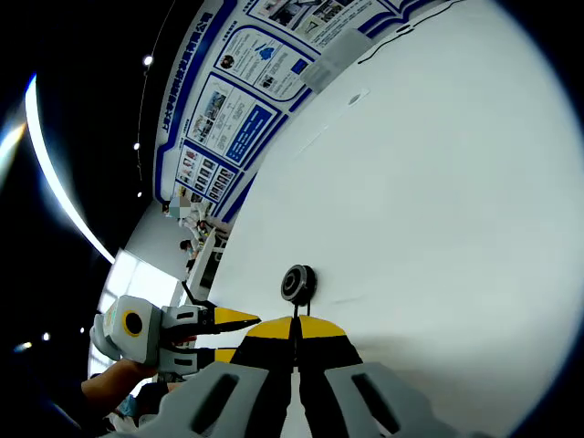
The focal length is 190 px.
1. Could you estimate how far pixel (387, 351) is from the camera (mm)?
approx. 97 mm
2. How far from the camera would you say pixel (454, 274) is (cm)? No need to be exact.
approx. 9 cm
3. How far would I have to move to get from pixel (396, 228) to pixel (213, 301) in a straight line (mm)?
approx. 578 mm
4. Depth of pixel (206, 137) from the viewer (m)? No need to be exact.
approx. 2.37 m
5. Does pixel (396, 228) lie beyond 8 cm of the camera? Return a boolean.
true
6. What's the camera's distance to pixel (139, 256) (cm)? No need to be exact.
approx. 311 cm
